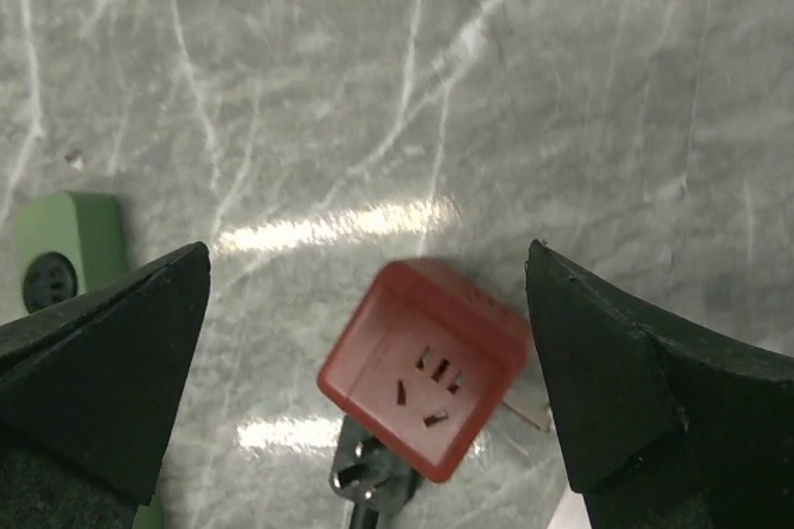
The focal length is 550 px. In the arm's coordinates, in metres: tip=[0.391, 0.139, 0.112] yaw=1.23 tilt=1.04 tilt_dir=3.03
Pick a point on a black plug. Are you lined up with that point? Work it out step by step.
Black plug: pixel (371, 483)
Where the gripper would land, going straight down: (439, 258)
Gap right in the image ~ -0.029 m
Gap up in the image ~ -0.090 m
Image right, in the arm's axes = (cos(yaw), sin(yaw)) = (cos(1.23), sin(1.23)) = (0.334, 0.942)
Image up, in the arm's axes = (-sin(yaw), cos(yaw)) = (-0.942, 0.334)
Move = gap right * image right + gap up * image up = -0.029 * (0.334, 0.942) + (-0.090) * (-0.942, 0.334) = (0.075, -0.057) m
Target = tip + move = (0.391, 0.139) + (0.075, -0.057) = (0.466, 0.082) m
Length of the move = sqrt(0.075**2 + (-0.057)**2) = 0.094 m
Lined up (within 0.02 m)? 0.094 >= 0.02, so no
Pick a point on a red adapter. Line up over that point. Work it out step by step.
Red adapter: pixel (427, 369)
Where the gripper would land, going straight down: (439, 258)
Gap right in the image ~ 0.004 m
Gap up in the image ~ -0.037 m
Image right, in the arm's axes = (cos(yaw), sin(yaw)) = (cos(1.23), sin(1.23)) = (0.334, 0.942)
Image up, in the arm's axes = (-sin(yaw), cos(yaw)) = (-0.942, 0.334)
Move = gap right * image right + gap up * image up = 0.004 * (0.334, 0.942) + (-0.037) * (-0.942, 0.334) = (0.036, -0.009) m
Target = tip + move = (0.391, 0.139) + (0.036, -0.009) = (0.427, 0.130) m
Length of the move = sqrt(0.036**2 + (-0.009)**2) = 0.037 m
Lined up before the move (within 0.02 m)? 0.037 >= 0.02, so no
